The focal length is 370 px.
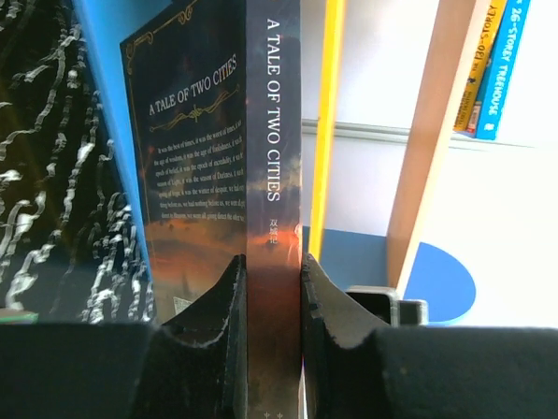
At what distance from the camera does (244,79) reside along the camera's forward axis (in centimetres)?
12.2

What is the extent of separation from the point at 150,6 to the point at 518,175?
0.800m

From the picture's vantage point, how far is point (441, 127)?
0.380m

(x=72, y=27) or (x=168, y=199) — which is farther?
(x=72, y=27)

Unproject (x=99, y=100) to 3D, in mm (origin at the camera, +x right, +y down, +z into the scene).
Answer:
(-216, -131, 441)

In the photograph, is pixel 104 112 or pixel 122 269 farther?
pixel 122 269

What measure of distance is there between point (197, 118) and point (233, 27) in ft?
0.156

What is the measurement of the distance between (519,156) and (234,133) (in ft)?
2.909

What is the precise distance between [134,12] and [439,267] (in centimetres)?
61.1

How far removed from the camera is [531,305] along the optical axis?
69.9 centimetres

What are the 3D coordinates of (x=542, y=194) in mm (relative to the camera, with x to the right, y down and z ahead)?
(580, -34, 783)

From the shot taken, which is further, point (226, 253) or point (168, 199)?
point (168, 199)

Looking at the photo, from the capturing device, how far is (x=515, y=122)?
77.0cm

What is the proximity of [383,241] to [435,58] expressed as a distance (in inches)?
13.30

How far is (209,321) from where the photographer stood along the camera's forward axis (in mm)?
83

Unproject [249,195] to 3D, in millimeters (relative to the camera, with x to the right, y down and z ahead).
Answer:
(-10, -5, 122)

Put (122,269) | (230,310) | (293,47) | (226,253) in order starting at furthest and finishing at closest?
(122,269)
(226,253)
(293,47)
(230,310)

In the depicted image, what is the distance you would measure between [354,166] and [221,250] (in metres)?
0.714

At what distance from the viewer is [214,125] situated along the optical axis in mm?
156

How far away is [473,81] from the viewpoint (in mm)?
371

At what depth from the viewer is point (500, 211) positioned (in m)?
0.776

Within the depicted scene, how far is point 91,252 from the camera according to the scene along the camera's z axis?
1.507 ft

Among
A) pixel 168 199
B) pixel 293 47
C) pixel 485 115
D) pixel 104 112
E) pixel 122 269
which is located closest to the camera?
pixel 293 47
